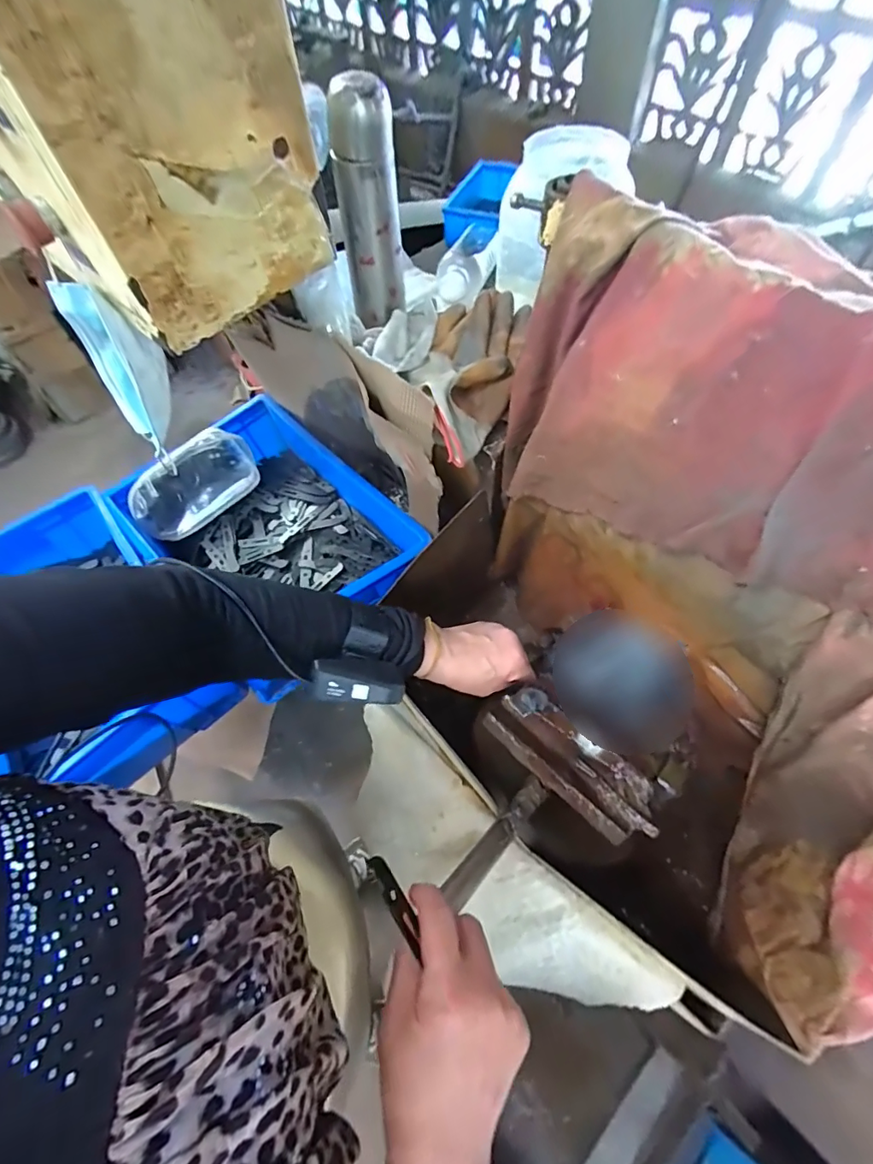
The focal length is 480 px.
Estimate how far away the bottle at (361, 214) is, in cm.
54.4
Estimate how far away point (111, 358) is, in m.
0.474
